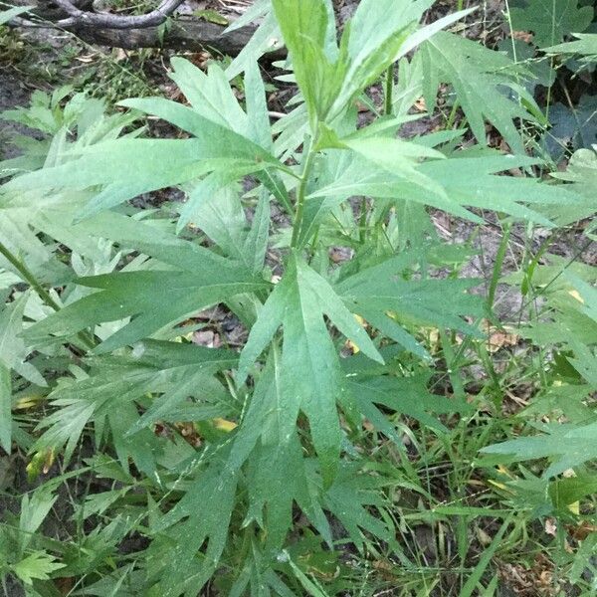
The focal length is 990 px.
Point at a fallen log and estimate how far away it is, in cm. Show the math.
Position in the image: (170, 37)
Edges: (67, 29), (280, 55)
Size in pixels = √((280 − 67)² + (55 − 29)²) = 215 px
True size ≈ 45.0 cm
Distance from the camera = focal length × true size ÷ size in pixels = 990 × 45.0 ÷ 215 = 207.2 cm
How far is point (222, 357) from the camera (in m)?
1.273
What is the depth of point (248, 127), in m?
1.189
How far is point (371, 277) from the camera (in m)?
1.214
